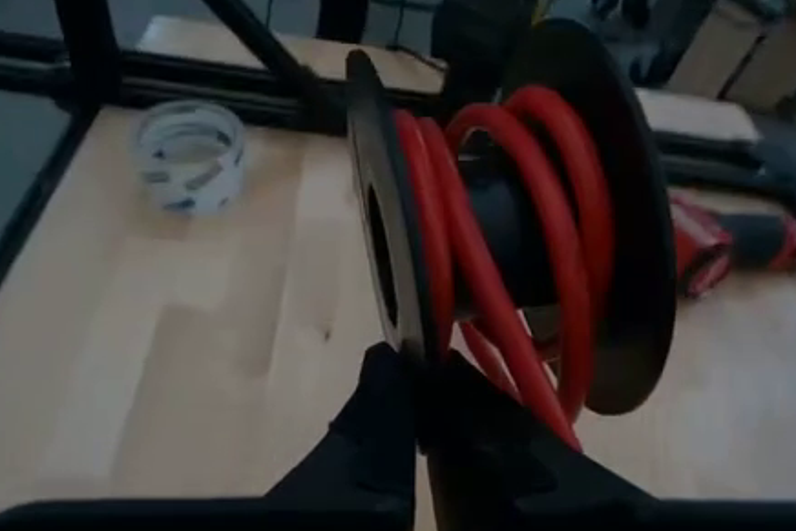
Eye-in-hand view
If the tape roll seen at (192, 134) and the small black spool seen at (565, 61) were towed in a line straight toward the camera, would the tape roll seen at (192, 134) be in front?
Options: yes | no
Answer: no
If the tape roll seen at (192, 134) were nudged slightly to the left from the camera's view, would the tape roll seen at (192, 134) and the small black spool seen at (565, 61) end up further apart or closer together?
Options: closer together | further apart
Answer: further apart
Sliding the camera sideways to get the tape roll seen at (192, 134) out of the shot quickest, which way should it move, right or left?
Options: left | right
Answer: right
